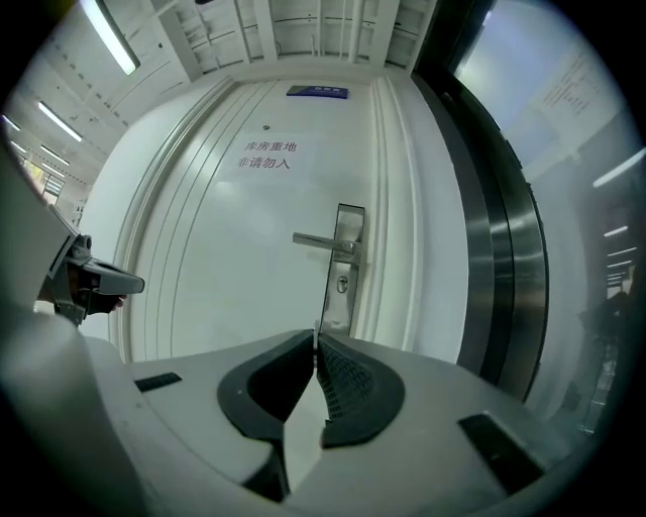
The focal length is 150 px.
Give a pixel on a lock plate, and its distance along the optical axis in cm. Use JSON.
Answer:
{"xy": [346, 264], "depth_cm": 36.0}

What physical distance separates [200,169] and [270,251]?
0.449 meters

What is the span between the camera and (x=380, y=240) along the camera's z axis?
0.347 metres

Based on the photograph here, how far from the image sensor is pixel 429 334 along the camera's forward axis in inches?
11.76

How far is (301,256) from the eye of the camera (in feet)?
1.213

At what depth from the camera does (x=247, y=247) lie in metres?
0.371

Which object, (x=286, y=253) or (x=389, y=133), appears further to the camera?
(x=389, y=133)

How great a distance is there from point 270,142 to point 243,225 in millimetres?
323

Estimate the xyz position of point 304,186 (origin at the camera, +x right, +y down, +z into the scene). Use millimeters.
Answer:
(-51, -200, 411)

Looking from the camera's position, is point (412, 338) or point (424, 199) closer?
point (412, 338)

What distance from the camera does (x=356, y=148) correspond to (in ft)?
1.462

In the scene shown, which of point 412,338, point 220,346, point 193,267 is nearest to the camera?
point 412,338

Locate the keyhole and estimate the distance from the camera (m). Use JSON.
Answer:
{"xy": [343, 285], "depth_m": 0.350}

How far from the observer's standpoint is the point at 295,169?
423 millimetres

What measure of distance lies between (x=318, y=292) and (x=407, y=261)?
0.217 metres

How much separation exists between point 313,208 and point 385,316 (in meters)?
0.318

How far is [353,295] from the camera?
0.344 metres

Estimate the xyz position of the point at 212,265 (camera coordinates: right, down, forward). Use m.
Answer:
(-0.296, 0.023, 0.359)

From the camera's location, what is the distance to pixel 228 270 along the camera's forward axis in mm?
358
